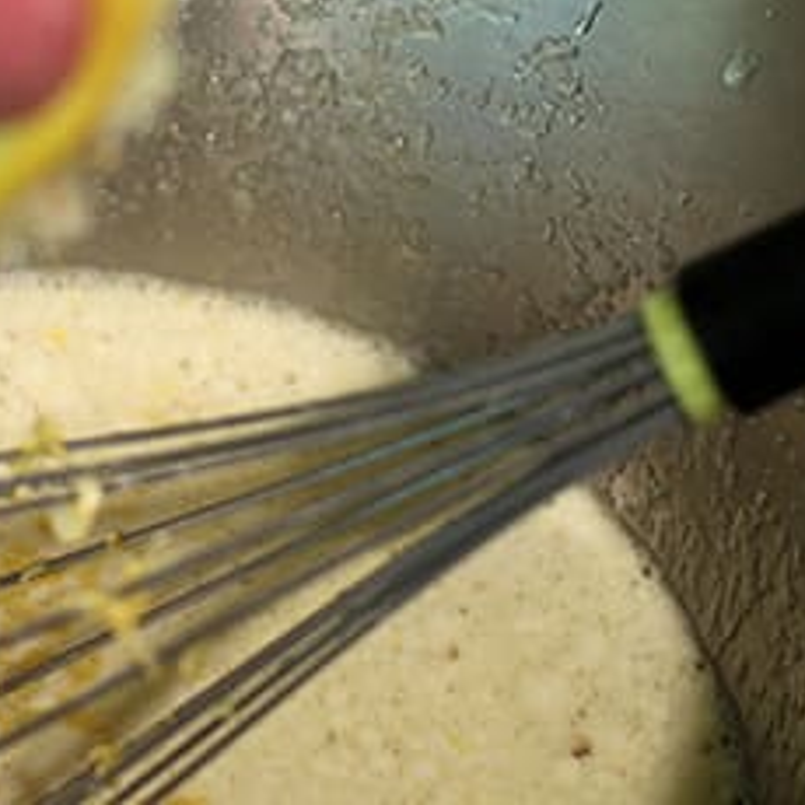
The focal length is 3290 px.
(1) Okay, and how long is the green handle accent located at (680, 358)? Answer in centimetres.
Solution: 1.9cm
(2) From this vantage point, how far off is the green handle accent located at (680, 358)?
[1] 43.8cm
[2] 21.8cm
Solution: [1] 43.8cm
